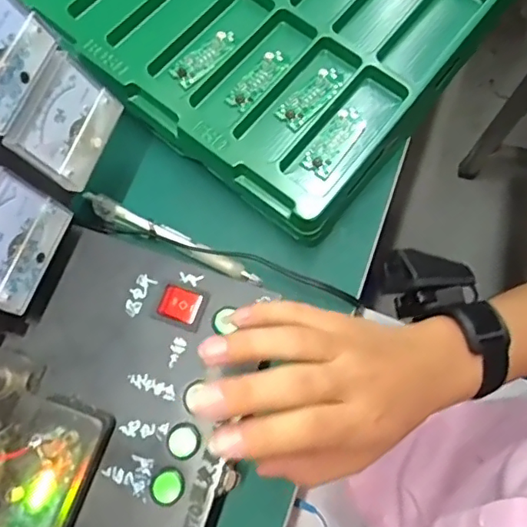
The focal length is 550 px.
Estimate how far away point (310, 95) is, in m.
0.414
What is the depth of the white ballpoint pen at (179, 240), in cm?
40.4
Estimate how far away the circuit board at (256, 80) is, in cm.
42.1
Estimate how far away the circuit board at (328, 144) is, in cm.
40.0
